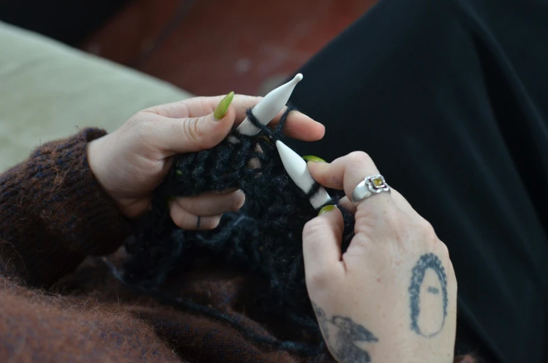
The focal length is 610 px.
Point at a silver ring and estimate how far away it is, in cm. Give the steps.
Location: (369, 188)
Edge pixels: (351, 198), (384, 181)
Span in pixels = sqrt((384 - 351)**2 + (198 - 181)**2) = 37 px
True span ~ 2.4 cm
Distance from the camera = focal length * true span / span in pixels = 610 * 2.4 / 37 = 39.6 cm
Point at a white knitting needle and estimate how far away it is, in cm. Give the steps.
Location: (301, 174)
Edge pixels: (276, 141), (324, 204)
Span in pixels = sqrt((324 - 276)**2 + (204 - 141)**2) = 79 px
True span ~ 5.4 cm
Distance from the camera = focal length * true span / span in pixels = 610 * 5.4 / 79 = 41.7 cm
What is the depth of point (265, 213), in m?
0.44
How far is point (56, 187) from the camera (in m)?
0.45
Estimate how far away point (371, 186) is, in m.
0.38
